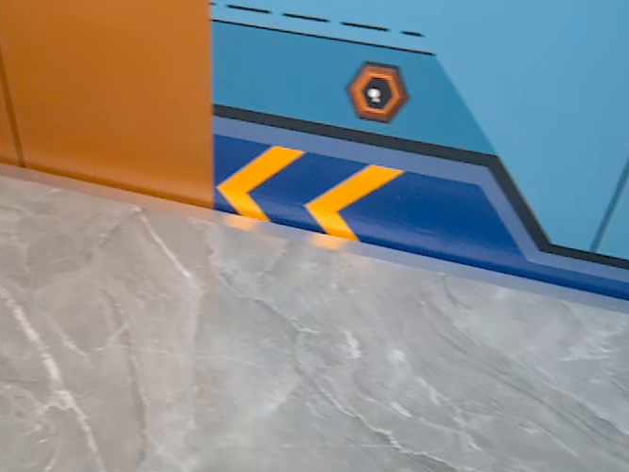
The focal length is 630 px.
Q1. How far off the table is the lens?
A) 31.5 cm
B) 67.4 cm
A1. A

